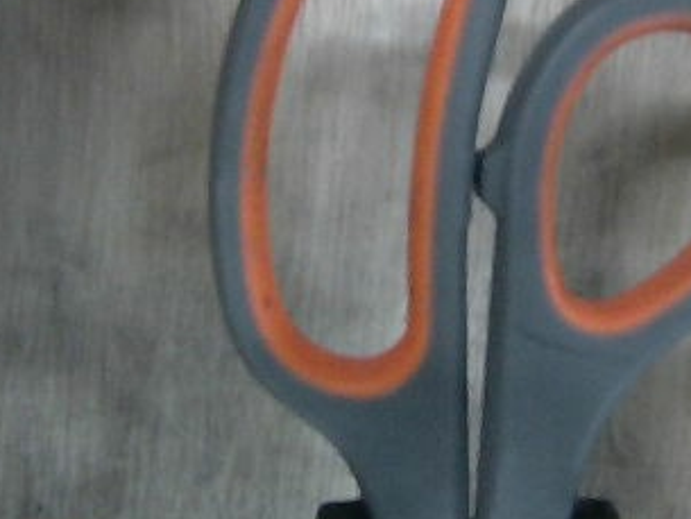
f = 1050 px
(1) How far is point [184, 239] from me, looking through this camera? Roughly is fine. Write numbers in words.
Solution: Eighteen centimetres
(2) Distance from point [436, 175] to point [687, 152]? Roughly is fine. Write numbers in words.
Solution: Seven centimetres
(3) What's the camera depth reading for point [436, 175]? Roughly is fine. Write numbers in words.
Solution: Thirteen centimetres
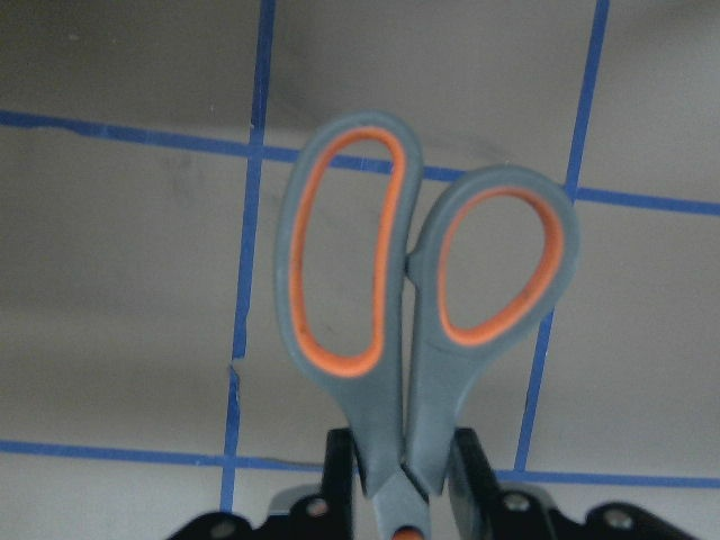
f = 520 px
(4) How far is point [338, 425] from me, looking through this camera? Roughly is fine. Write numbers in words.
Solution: Forty-two centimetres
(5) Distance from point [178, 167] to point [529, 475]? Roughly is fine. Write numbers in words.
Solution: Thirty-seven centimetres
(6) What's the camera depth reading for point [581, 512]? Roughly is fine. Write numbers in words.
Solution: Forty-five centimetres
